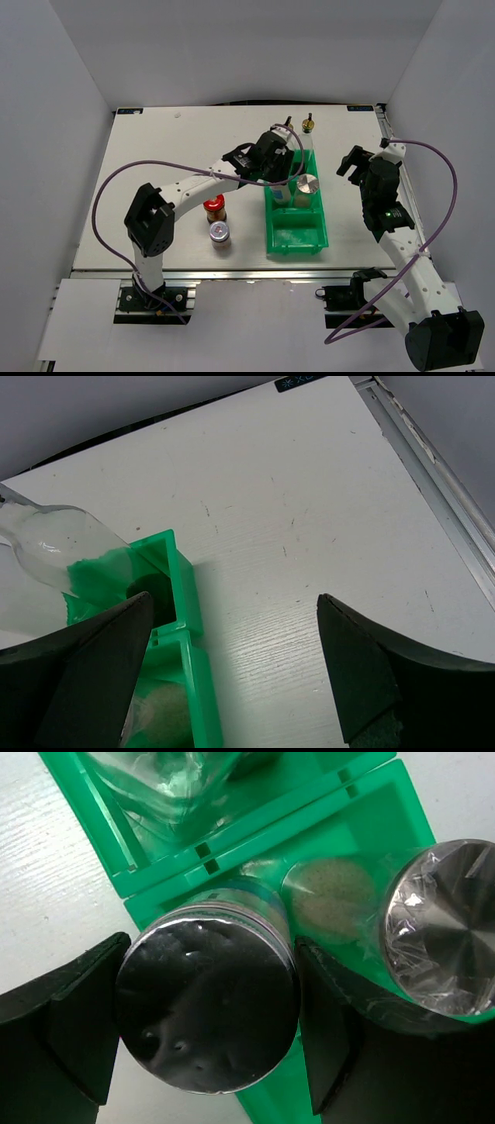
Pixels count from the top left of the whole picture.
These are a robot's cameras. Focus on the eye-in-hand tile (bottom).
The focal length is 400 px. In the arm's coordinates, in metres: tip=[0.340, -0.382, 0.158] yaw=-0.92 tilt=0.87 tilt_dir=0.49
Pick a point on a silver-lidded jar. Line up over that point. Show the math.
Silver-lidded jar: at (206, 1042)
Spot straight below the gripper: (212, 944)
Error right in the image: about -0.008 m
Error up in the image: about -0.023 m
Image right, in the arm's axes = (cos(yaw), sin(yaw)) = (cos(-0.92), sin(-0.92)) = (0.606, -0.796)
Image up, in the arm's axes = (-sin(yaw), cos(yaw)) = (0.796, 0.606)
Move = error right * image right + error up * image up = -0.008 * (0.606, -0.796) + (-0.023) * (0.796, 0.606) = (-0.023, -0.008) m
Goal = tip + move = (0.340, -0.382) + (-0.023, -0.008) = (0.317, -0.390) m
Length of the move = sqrt((-0.023)^2 + (-0.008)^2) = 0.024 m
Lined up to begin with (within 0.02 m)? 0.024 >= 0.02, so no
